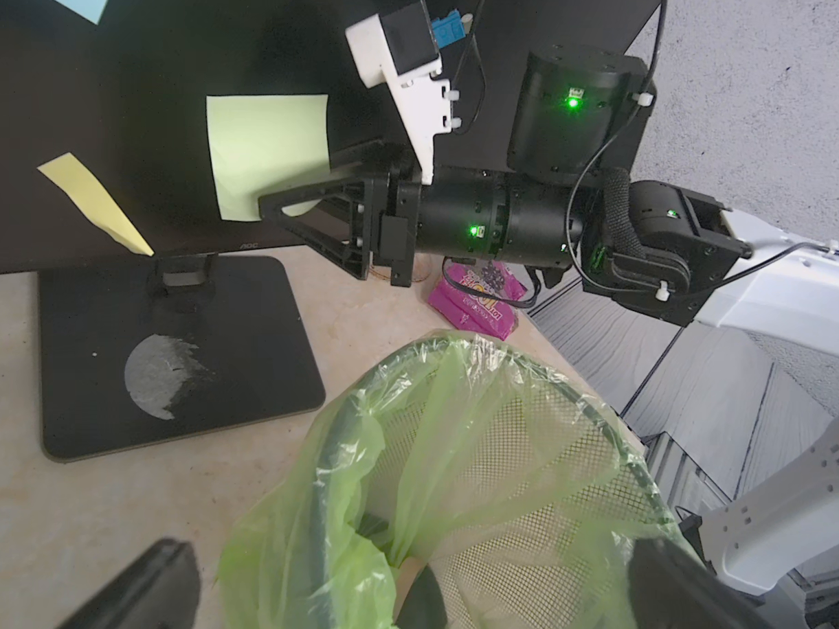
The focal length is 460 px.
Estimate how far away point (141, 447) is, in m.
0.407
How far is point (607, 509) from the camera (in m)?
0.311
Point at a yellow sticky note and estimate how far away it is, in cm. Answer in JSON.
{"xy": [69, 174], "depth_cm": 26.7}
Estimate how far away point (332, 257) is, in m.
0.293
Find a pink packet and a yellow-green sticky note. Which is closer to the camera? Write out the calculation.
Pink packet: at (476, 314), depth ≈ 67.3 cm
Yellow-green sticky note: at (266, 131), depth ≈ 30.1 cm
Depths: 30.1 < 67.3
Closer to the camera: yellow-green sticky note
